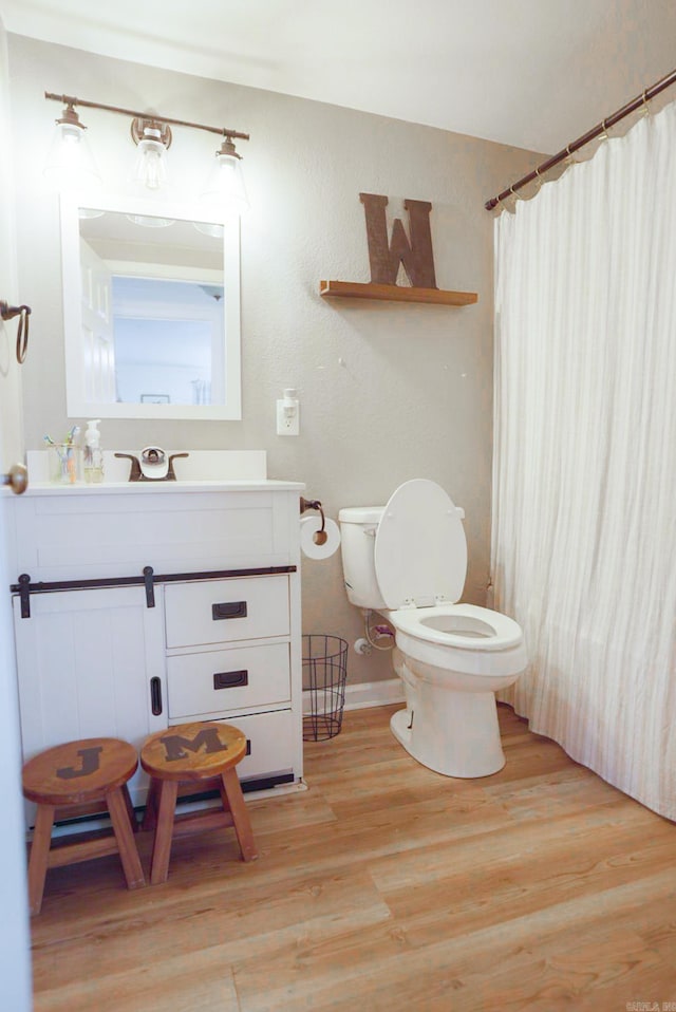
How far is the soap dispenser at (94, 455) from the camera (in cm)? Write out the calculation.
Edges: (94, 419), (93, 483)
Physical span ≈ 20.8 cm
Span in the image = √((94 − 93)² + (483 − 419)²) = 64 px
Focal length ≈ 540 px
Depth = focal length × physical span / span in the image = 540 × 20.8 / 64 = 175.5 cm
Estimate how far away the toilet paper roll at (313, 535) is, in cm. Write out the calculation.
Edges: (318, 514), (318, 561)
Physical span ≈ 15.9 cm
Span in the image = 561 − 514 = 47 px
Depth = focal length × physical span / span in the image = 540 × 15.9 / 47 = 182.7 cm
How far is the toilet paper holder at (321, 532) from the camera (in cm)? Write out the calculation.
Edges: (304, 498), (318, 545)
Physical span ≈ 17.1 cm
Span in the image = √((318 − 304)² + (545 − 498)²) = 49 px
Depth = focal length × physical span / span in the image = 540 × 17.1 / 49 = 188.4 cm
